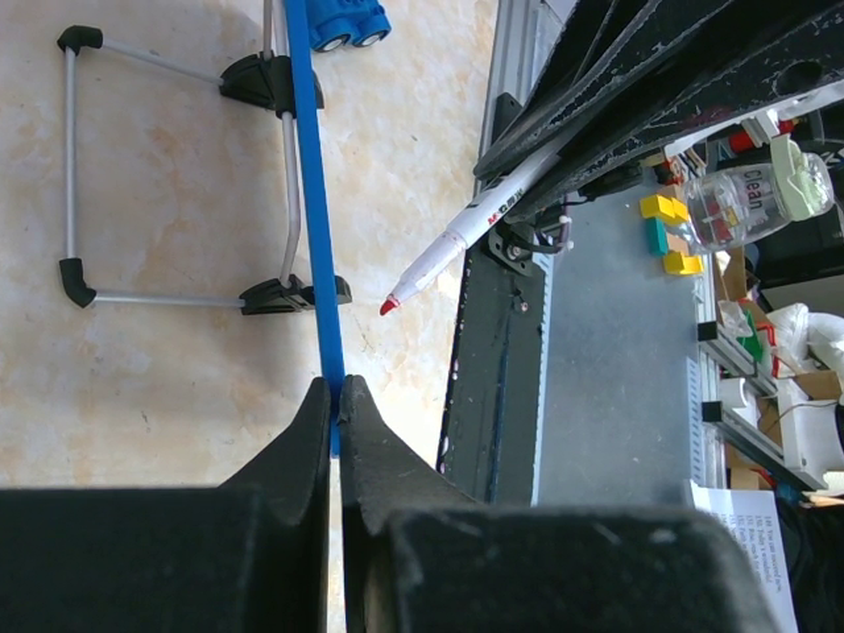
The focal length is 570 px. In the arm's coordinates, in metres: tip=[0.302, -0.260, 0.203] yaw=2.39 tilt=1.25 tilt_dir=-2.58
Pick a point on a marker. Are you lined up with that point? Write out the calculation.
Marker: pixel (503, 194)
Spot straight below the gripper: (121, 439)
Gap right in the picture ≈ 0.047 m
Gap up in the picture ≈ 0.063 m
Picture right, in the arm's axes = (cos(yaw), sin(yaw)) = (cos(2.39), sin(2.39)) = (-0.731, 0.683)
Picture up, in the arm's axes = (-sin(yaw), cos(yaw)) = (-0.683, -0.731)
Move = gap right · picture right + gap up · picture up = 0.047 · (-0.731, 0.683) + 0.063 · (-0.683, -0.731) = (-0.077, -0.014) m
New position = tip + move = (0.302, -0.260) + (-0.077, -0.014) = (0.225, -0.274) m
Length of the move = √((-0.077)² + (-0.014)²) = 0.078 m
Lined up (within 0.02 m)? 0.078 ≥ 0.02, so no
